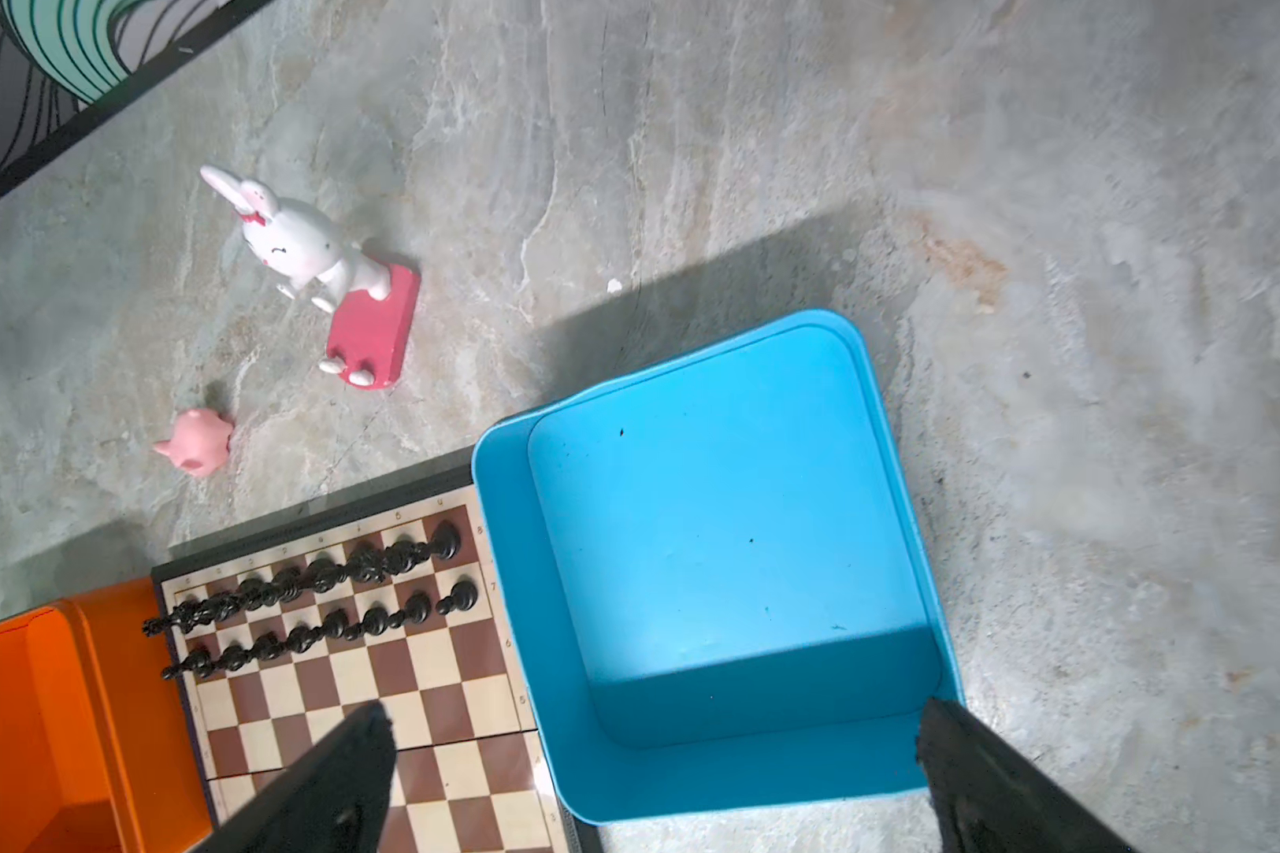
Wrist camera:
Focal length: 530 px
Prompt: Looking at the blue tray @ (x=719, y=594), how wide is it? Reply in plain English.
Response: Something like 19.7 cm.

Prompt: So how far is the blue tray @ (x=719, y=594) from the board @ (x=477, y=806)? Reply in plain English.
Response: approx 19.0 cm

